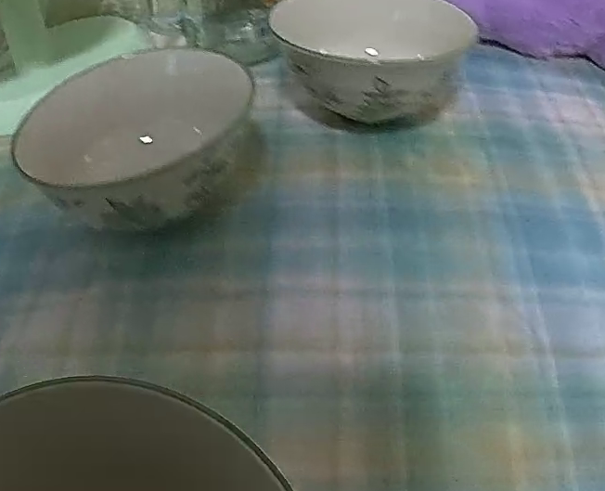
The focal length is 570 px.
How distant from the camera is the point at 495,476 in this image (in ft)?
0.674

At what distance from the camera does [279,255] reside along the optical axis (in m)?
0.290

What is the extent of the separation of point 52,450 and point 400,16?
0.345 metres

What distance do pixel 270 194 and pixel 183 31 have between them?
0.602ft

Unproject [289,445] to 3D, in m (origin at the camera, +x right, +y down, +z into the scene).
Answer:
(-0.006, 0.080, 0.219)

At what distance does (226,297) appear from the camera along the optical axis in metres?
0.273

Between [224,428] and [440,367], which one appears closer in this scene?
[224,428]

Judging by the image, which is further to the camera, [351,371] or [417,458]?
[351,371]

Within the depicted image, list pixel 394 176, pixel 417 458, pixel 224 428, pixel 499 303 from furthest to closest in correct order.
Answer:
pixel 394 176 > pixel 499 303 > pixel 417 458 > pixel 224 428

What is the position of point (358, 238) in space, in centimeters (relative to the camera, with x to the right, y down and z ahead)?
(2.9, -0.4, 29.7)

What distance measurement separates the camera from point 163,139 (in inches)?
12.47

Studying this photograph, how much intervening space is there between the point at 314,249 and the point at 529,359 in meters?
0.118

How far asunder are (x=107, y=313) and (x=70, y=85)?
0.452 ft

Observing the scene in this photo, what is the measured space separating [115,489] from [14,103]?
1.219 feet

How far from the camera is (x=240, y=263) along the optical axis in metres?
0.288

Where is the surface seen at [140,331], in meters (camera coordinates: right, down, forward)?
(-0.077, 0.039, 0.262)

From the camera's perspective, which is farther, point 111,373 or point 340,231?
point 340,231

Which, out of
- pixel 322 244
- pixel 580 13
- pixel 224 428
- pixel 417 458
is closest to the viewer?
pixel 224 428

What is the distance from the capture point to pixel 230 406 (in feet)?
0.764

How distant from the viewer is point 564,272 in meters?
0.279

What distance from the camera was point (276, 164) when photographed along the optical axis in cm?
34.2

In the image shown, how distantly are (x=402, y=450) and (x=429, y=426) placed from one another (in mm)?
16

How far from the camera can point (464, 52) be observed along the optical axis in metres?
0.306
